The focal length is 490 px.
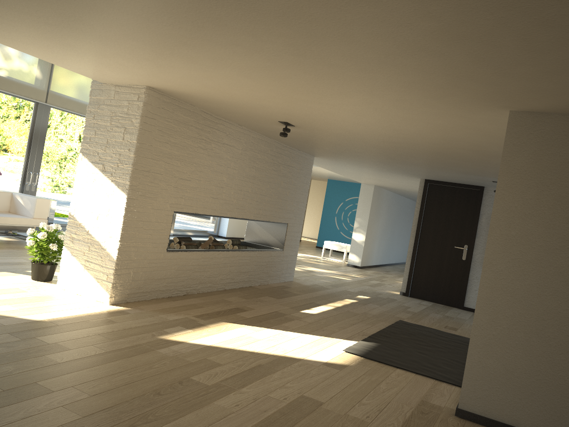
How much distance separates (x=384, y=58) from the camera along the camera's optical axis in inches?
99.7

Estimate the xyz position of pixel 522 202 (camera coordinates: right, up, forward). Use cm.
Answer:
(146, 3, 302)

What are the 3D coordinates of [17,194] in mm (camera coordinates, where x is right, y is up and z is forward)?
(-3732, 172, 6888)

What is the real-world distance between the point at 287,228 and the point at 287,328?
274 cm

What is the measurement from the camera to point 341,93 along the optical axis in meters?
3.41

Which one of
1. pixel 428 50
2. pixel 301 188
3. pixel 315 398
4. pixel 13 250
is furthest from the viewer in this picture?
pixel 301 188

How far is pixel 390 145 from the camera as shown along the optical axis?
5.31m

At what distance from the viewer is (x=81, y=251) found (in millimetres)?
4528

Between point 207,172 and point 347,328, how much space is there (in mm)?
2189

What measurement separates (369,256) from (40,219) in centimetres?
741

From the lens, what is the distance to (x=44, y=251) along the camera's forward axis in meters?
4.71

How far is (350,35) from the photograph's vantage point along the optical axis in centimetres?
230

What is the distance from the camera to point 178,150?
4.82 metres

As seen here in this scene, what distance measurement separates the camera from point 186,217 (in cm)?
1190

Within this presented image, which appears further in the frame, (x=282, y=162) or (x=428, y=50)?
(x=282, y=162)

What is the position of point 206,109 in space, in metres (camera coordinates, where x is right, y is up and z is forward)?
(-0.79, 0.99, 5.03)

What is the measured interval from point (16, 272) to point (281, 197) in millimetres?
3364

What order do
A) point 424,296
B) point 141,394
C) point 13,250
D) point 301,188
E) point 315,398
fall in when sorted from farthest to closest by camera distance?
point 424,296
point 301,188
point 13,250
point 315,398
point 141,394

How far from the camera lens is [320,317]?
5.35 m

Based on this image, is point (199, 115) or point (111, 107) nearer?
point (111, 107)

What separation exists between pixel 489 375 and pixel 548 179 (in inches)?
48.9

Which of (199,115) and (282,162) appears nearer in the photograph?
(199,115)

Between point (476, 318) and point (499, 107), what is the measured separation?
1328 millimetres
